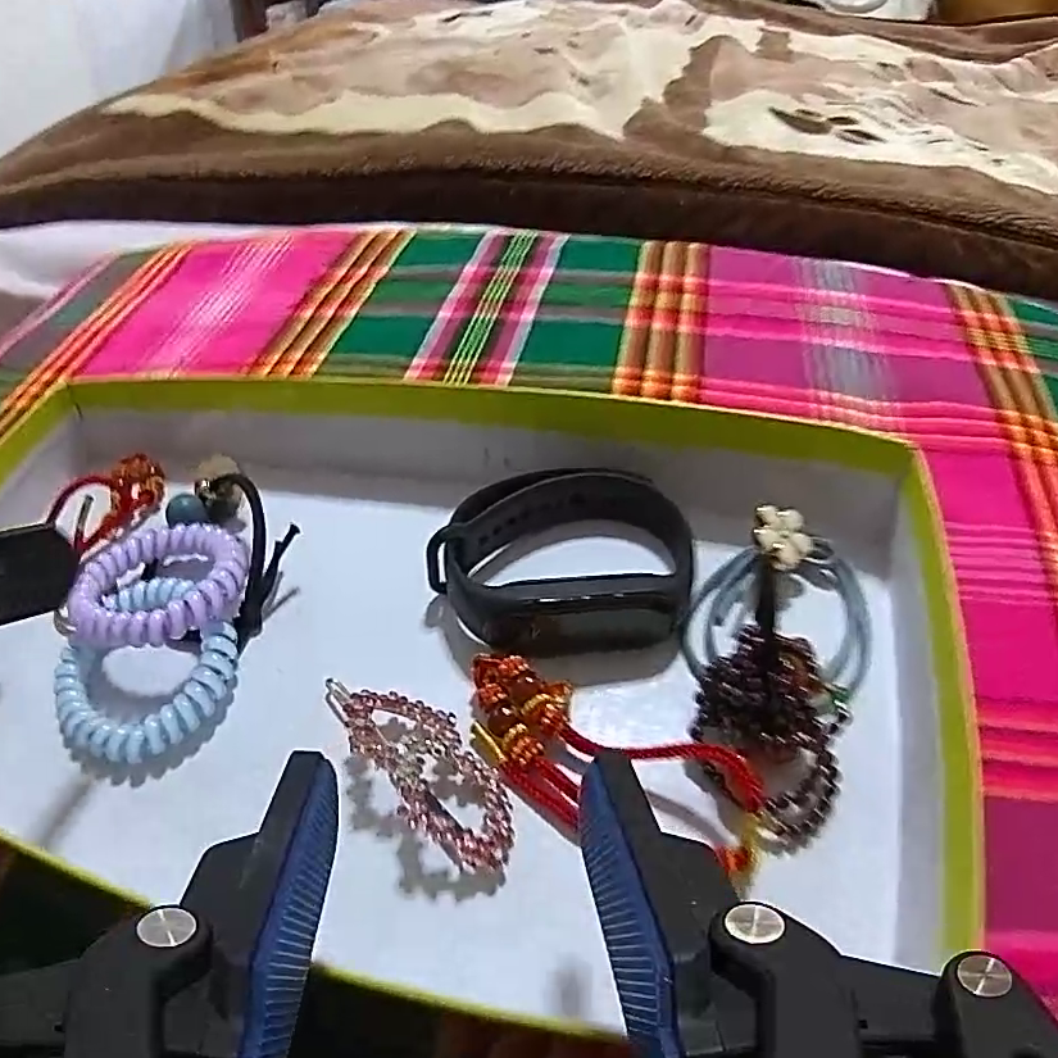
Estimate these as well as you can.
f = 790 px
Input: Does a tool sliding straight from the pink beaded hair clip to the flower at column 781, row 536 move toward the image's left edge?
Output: no
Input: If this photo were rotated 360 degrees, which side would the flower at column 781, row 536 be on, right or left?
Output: right
